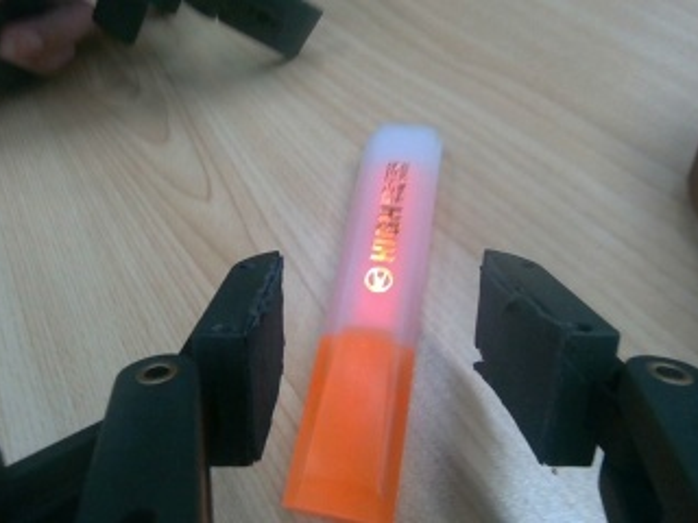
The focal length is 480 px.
Depth estimate for the spot at pixel (44, 258), please.
a: 2.8 inches
b: 13.2 inches
c: 6.1 inches
d: 1.3 inches
Answer:
c
Next: the spot at pixel (389, 351) or the spot at pixel (443, 131), which is closer to the camera?
a: the spot at pixel (443, 131)
b: the spot at pixel (389, 351)
Answer:
b
Report the point-to-point distance between the spot at pixel (443, 131) and the spot at pixel (576, 334).
a: 4.8 inches
b: 3.0 inches
c: 7.9 inches
Answer:
a
Compare the depth of the spot at pixel (576, 334) and the spot at pixel (504, 131); which is closer to the camera?
a: the spot at pixel (504, 131)
b: the spot at pixel (576, 334)
Answer:
b
How far is the spot at pixel (400, 195) from where the picture was taken?
a: 3.9 inches
b: 7.8 inches
c: 5.5 inches
d: 2.8 inches
Answer:
c
